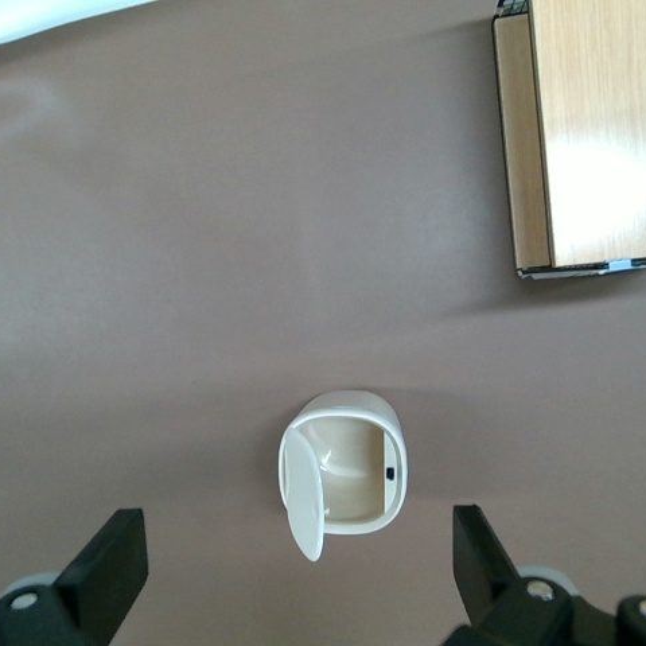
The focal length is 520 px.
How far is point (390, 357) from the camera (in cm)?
65.9
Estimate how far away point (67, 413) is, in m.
0.712
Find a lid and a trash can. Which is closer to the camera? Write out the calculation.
Lid: pixel (302, 497), depth: about 53.9 cm
Trash can: pixel (351, 474), depth: about 64.9 cm
Depths: 53.9 < 64.9
Closer: lid
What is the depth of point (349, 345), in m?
0.663
